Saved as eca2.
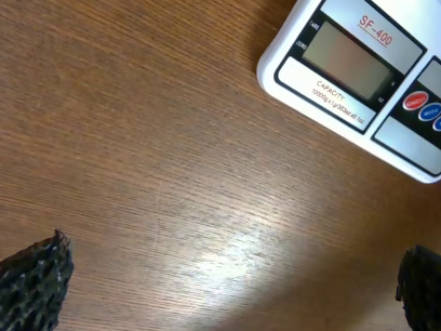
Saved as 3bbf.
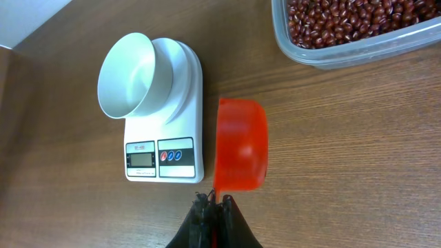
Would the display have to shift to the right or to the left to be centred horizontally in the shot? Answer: Right.
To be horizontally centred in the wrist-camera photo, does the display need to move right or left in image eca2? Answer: Left.
